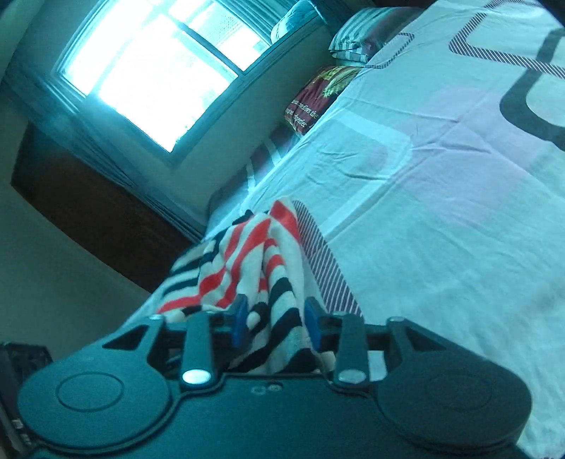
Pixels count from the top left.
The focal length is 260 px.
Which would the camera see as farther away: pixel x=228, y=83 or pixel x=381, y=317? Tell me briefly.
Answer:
Looks like pixel x=228, y=83.
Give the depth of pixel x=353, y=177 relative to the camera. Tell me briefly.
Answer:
I'd estimate 10.8 inches.
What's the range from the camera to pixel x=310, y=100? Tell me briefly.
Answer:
Approximately 46.0 inches.
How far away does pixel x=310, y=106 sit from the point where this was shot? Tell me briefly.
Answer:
44.3 inches from the camera.
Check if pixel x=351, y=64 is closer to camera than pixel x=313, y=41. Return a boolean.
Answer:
true
